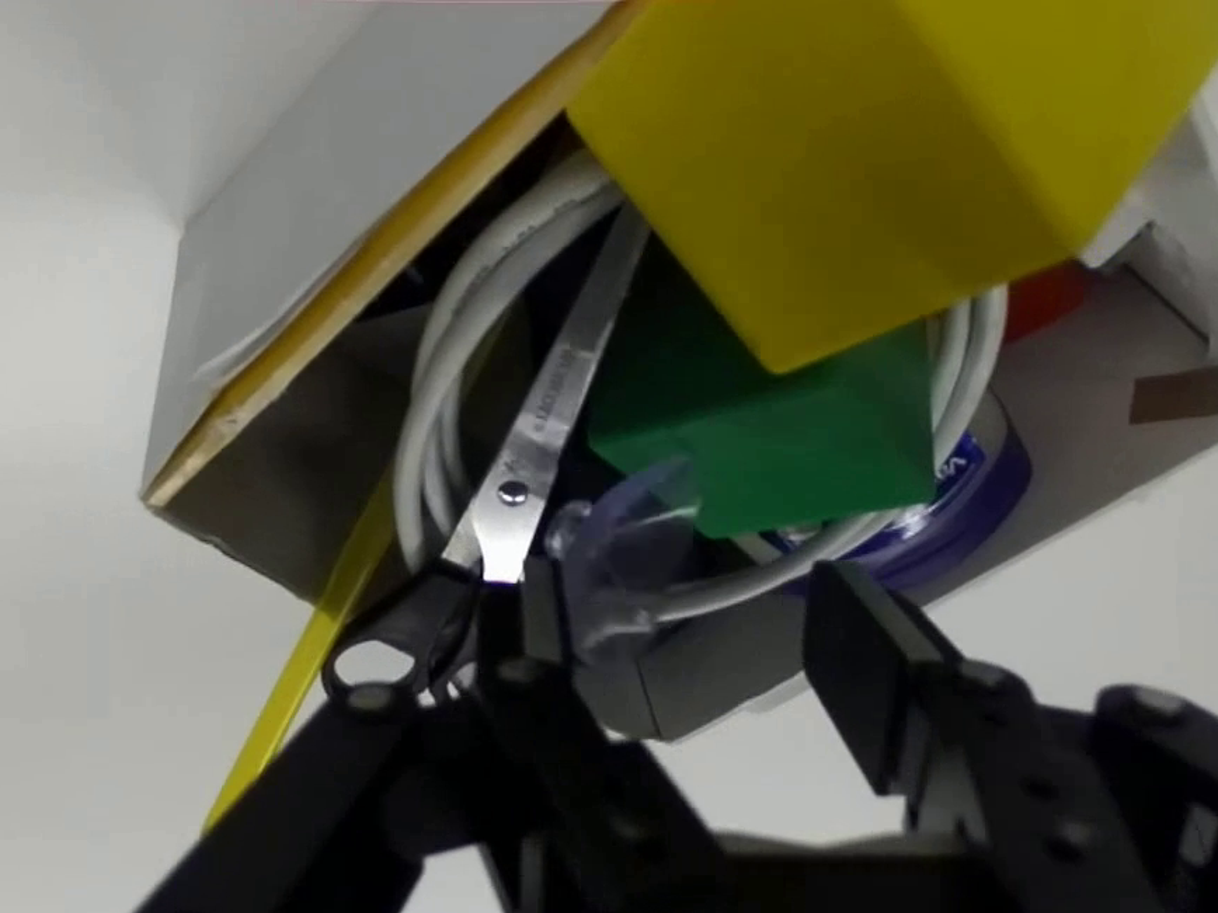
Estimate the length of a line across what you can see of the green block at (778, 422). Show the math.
True size ≈ 6.6 cm
Opposite edges: (593, 389), (934, 450)
Size in pixels = √((934 − 593)² + (450 − 389)²) = 346 px
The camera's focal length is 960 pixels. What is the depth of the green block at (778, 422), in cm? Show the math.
Depth = focal length × true size / size in pixels = 960 × 6.6 / 346 = 18.3 cm
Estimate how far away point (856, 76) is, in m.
0.100
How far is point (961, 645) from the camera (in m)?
0.455
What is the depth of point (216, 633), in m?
0.373
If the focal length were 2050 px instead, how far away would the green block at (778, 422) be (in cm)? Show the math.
Depth = focal length × true size / size in pixels = 2050 × 6.6 / 346 = 39.1 cm
